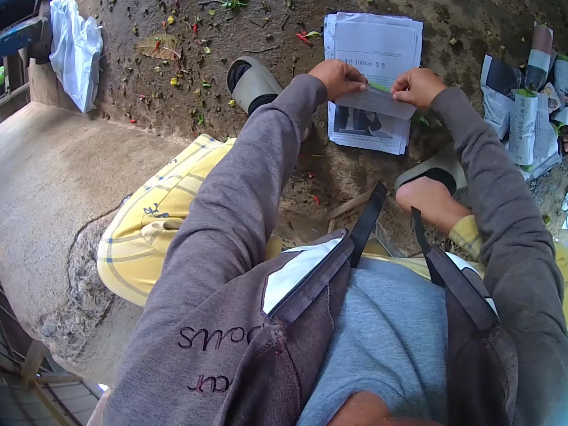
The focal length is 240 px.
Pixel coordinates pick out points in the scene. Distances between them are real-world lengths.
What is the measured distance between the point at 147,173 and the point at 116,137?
301mm

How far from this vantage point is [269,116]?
31.1 cm

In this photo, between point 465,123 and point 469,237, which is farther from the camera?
point 469,237

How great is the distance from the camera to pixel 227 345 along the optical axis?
150 millimetres

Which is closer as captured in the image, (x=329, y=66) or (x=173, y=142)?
(x=329, y=66)

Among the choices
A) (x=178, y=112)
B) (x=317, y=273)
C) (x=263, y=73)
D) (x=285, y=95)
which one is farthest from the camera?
(x=178, y=112)

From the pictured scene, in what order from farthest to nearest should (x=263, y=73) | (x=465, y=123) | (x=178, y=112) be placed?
1. (x=178, y=112)
2. (x=263, y=73)
3. (x=465, y=123)

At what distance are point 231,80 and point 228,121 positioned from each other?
0.423 feet

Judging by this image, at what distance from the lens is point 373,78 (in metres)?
0.410

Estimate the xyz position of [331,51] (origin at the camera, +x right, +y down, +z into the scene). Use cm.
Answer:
(8.6, -32.3, 40.3)

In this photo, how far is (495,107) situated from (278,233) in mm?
700

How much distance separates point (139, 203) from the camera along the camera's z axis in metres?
0.297

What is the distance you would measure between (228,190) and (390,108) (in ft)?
1.101

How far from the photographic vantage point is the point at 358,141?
49.4cm

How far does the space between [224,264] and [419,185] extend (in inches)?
15.86

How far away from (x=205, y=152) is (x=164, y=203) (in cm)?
13.9

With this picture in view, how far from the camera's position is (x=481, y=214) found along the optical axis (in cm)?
24.5

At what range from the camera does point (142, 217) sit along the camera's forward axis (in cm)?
27.5

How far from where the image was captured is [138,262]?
0.269m

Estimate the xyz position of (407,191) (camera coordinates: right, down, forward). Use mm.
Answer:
(251, -44, 448)

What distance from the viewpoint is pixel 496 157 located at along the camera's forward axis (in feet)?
0.682

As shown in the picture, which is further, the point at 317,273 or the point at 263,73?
the point at 263,73

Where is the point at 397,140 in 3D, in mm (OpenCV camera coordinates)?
(242, -159, 468)
